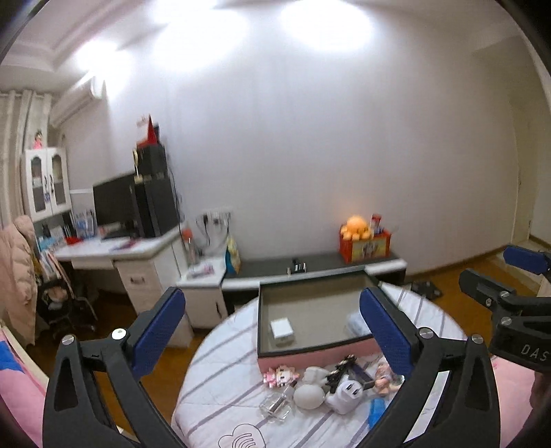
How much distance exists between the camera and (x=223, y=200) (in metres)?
1.43

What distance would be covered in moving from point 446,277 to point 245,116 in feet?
7.15

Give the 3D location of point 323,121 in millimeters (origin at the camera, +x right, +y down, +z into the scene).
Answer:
(358, -706, 1268)

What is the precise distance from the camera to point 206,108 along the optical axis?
4.144 ft

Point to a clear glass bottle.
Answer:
(275,404)

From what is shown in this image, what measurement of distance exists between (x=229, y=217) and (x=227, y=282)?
46.4 cm

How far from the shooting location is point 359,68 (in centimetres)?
113.2

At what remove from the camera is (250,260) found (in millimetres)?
1526

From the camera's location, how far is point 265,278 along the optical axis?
1.26 m

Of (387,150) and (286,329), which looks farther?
(387,150)

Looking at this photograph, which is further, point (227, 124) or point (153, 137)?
point (227, 124)

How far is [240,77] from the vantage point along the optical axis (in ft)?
3.92

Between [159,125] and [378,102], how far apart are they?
161.9 cm

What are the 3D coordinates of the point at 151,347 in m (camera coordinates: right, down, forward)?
(-0.049, 0.049, 0.066)

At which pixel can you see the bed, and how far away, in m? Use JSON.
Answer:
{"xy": [220, 378], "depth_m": 0.296}

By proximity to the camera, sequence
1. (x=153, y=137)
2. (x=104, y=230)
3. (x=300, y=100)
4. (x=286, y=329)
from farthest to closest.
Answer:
(x=104, y=230), (x=300, y=100), (x=153, y=137), (x=286, y=329)

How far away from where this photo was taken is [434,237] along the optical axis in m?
1.45

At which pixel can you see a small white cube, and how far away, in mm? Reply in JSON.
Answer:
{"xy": [281, 328], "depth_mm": 388}

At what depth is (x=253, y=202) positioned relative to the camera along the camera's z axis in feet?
4.70

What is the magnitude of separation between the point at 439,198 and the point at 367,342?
5.609 ft
